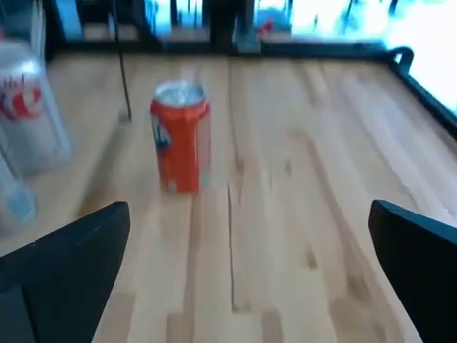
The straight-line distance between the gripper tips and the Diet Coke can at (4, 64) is 39.5 centimetres.
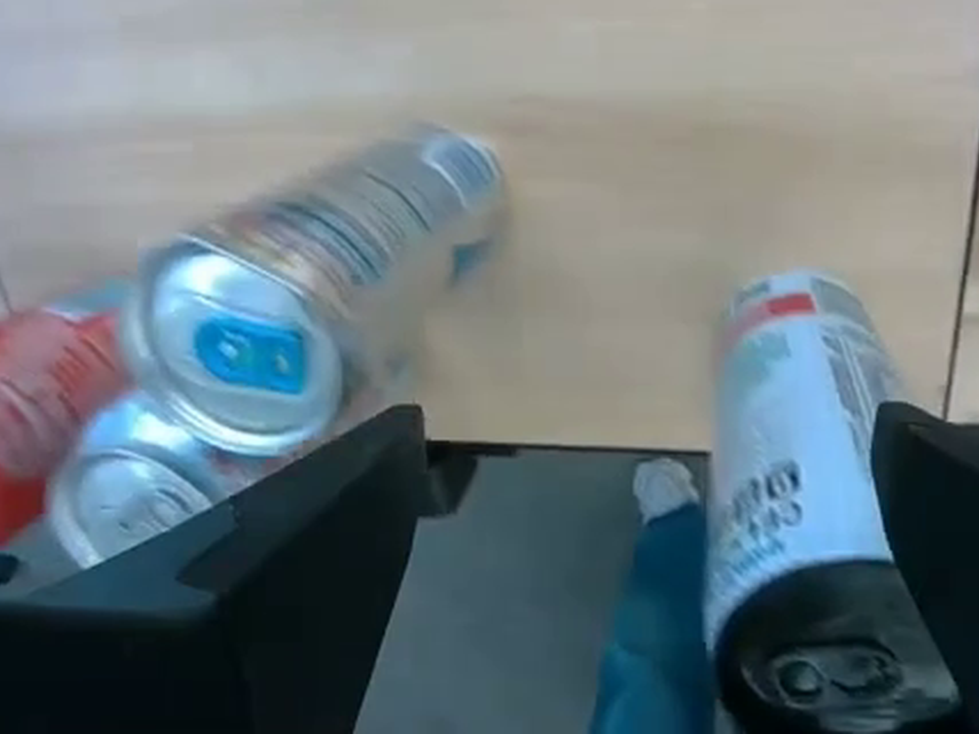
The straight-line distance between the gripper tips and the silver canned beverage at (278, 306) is 9.6 centimetres.
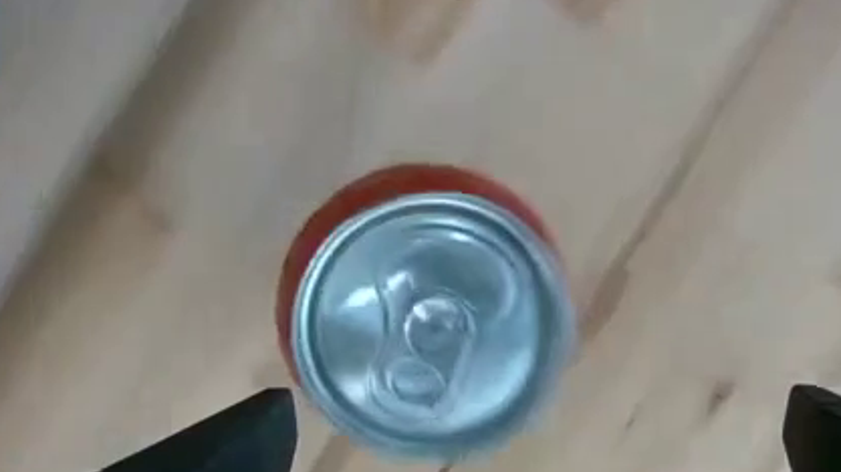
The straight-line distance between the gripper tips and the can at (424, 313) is 3.3 centimetres.
